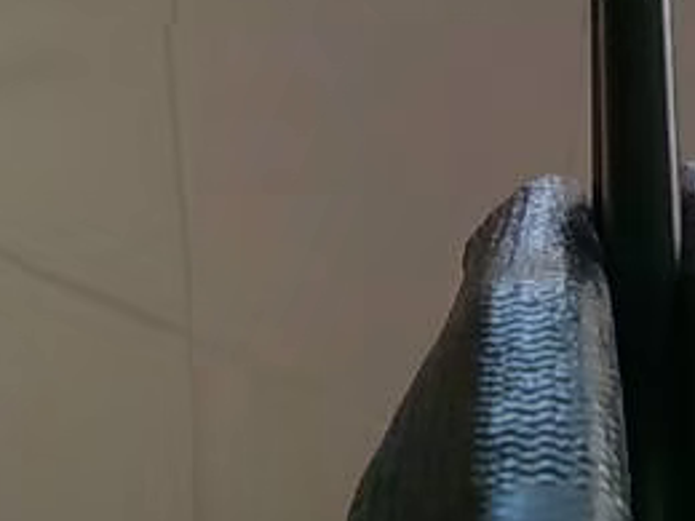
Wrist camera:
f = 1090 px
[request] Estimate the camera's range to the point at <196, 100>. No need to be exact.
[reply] 42 centimetres
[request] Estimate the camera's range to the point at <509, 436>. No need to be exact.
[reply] 6 centimetres
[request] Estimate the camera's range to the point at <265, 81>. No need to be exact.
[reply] 39 centimetres
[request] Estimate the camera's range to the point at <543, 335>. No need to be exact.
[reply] 7 centimetres
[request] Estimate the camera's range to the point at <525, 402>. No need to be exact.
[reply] 6 centimetres
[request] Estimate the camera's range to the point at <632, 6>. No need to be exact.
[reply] 9 centimetres
